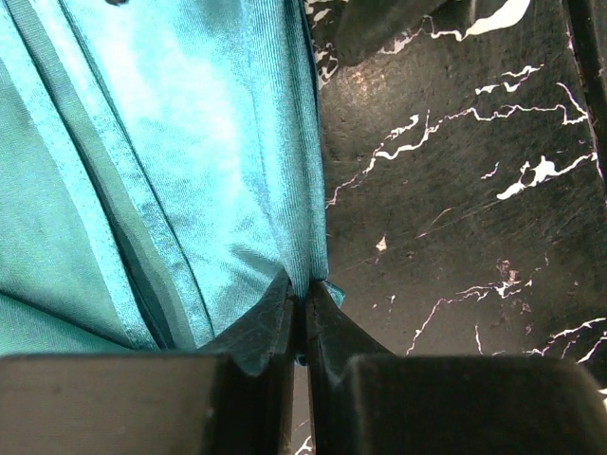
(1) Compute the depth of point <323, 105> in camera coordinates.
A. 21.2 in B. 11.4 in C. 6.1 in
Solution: C
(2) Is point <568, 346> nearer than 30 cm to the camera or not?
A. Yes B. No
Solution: A
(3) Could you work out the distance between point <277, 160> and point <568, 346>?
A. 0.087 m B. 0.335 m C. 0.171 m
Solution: C
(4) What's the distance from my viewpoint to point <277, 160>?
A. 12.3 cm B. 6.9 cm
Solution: A
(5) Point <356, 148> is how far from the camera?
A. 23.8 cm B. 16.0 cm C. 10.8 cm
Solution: B
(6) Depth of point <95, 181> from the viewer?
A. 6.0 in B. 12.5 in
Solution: A
